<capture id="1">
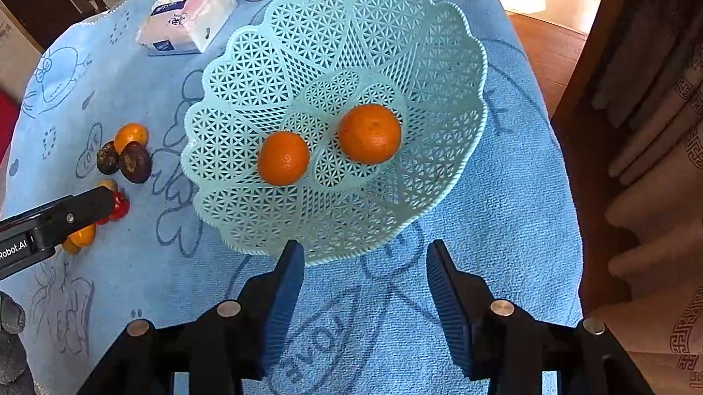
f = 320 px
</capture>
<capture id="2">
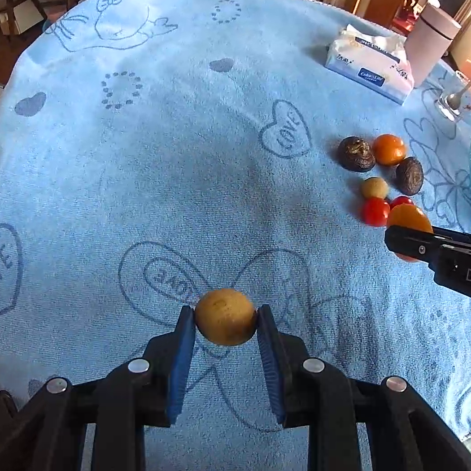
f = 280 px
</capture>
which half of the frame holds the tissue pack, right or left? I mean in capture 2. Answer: right
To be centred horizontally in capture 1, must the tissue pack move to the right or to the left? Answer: right
